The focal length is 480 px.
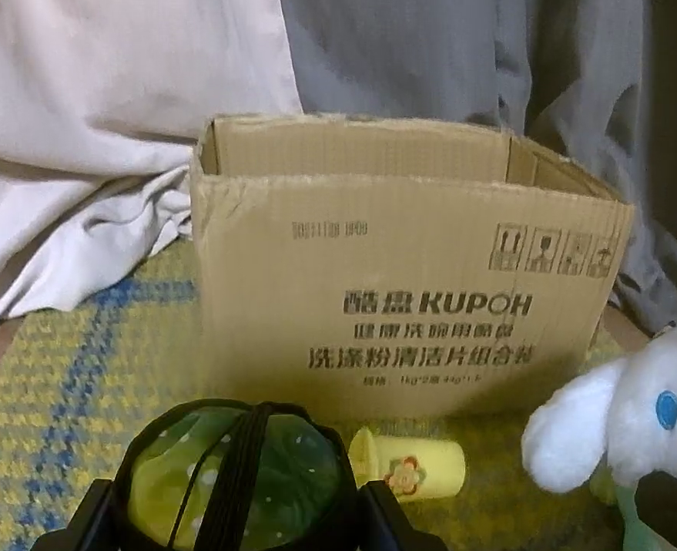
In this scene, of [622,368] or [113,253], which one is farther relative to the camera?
[113,253]

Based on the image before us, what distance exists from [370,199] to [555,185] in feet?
0.585

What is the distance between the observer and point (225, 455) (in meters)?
0.091

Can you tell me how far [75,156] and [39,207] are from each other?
2.19 inches

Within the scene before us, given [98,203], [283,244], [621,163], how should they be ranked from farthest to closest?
[621,163]
[98,203]
[283,244]

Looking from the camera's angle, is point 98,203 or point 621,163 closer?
point 98,203

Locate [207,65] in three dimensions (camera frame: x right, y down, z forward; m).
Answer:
(-0.098, -0.180, 0.360)

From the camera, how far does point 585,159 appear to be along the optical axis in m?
0.400

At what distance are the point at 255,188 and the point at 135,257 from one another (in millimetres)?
272

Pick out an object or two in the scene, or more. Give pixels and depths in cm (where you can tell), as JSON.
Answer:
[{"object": "plush", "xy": [668, 408]}, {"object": "yellow toy cup", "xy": [414, 474], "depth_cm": 21.7}, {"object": "yellow-blue mat", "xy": [60, 401], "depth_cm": 27.0}, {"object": "box", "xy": [407, 277], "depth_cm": 22.4}]

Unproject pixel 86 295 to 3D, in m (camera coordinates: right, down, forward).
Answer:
(-0.218, 0.012, 0.373)

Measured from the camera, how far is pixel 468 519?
22.5 centimetres

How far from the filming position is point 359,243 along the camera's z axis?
8.31 inches

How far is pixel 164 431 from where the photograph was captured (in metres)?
0.099

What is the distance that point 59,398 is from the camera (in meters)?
0.273

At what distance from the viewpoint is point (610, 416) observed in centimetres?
13.9

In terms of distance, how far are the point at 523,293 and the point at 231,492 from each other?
0.198 m

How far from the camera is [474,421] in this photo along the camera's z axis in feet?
0.945
